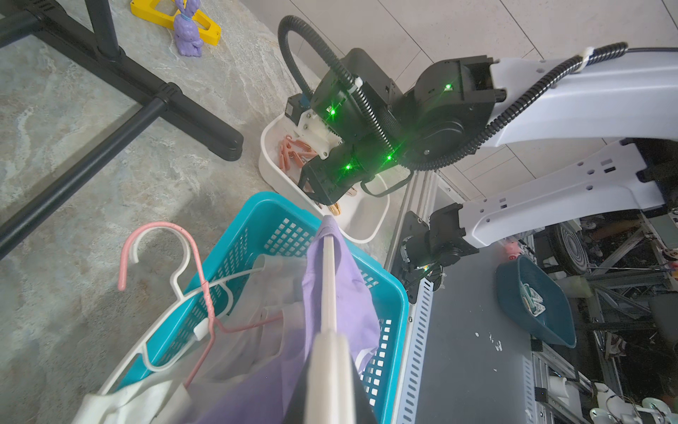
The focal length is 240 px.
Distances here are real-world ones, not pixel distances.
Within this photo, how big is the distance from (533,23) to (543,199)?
35.4cm

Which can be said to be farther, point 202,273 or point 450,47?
point 450,47

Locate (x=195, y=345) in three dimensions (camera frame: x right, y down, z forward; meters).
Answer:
(-0.119, 0.103, 0.212)

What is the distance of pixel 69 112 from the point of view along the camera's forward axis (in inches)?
11.77

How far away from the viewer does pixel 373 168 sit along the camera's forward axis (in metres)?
0.29

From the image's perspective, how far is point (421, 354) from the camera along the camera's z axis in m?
0.44

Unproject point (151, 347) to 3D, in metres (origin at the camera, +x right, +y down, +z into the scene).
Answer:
(-0.140, 0.092, 0.186)

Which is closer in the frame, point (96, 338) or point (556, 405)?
point (96, 338)

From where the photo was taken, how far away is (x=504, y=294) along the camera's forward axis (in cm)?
61.2

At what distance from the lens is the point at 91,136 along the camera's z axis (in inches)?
11.92

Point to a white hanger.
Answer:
(328,279)

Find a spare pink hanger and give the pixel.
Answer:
(197, 259)

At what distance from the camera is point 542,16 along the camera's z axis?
430 millimetres

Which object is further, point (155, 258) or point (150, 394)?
point (155, 258)

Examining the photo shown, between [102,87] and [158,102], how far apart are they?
0.08 m

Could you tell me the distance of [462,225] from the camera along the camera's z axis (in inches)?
15.69

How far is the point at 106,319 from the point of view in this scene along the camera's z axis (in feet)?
0.84

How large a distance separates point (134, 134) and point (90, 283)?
0.17 m

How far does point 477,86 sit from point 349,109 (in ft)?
0.41
